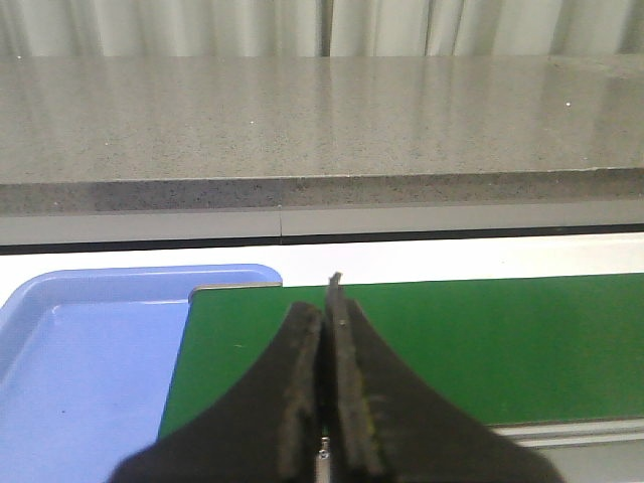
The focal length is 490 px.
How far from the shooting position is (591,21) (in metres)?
1.180

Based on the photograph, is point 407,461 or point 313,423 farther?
point 313,423

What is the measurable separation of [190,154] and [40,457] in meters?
0.366

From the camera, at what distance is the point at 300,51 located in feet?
3.801

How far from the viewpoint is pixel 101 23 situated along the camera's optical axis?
108.5cm

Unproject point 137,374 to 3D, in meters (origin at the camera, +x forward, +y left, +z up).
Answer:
(0.433, 0.162, -0.136)

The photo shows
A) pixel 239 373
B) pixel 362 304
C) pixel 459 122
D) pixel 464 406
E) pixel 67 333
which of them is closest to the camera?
pixel 464 406

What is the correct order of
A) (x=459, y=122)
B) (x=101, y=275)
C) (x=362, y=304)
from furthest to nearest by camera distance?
(x=459, y=122) → (x=101, y=275) → (x=362, y=304)

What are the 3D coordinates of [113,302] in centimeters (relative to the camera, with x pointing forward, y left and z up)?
(51.4, 21.7, -8.6)

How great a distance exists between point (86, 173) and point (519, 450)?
594 millimetres

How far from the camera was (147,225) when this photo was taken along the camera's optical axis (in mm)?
594

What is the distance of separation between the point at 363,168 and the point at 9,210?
1.341 feet

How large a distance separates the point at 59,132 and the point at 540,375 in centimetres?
65.8

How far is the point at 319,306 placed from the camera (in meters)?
0.409

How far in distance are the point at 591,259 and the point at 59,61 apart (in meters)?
1.060

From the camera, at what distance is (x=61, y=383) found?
1.390 feet

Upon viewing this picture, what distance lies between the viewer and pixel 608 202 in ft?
2.035

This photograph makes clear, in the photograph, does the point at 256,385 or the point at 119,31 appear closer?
the point at 256,385

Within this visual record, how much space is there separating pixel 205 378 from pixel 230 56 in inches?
36.71

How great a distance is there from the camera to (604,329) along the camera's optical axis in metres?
0.384

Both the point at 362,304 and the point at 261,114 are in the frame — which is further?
the point at 261,114

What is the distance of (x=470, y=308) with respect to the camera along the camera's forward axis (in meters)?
0.408

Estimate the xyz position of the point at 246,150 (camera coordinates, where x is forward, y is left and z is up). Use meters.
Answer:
(0.638, 0.099, 0.089)
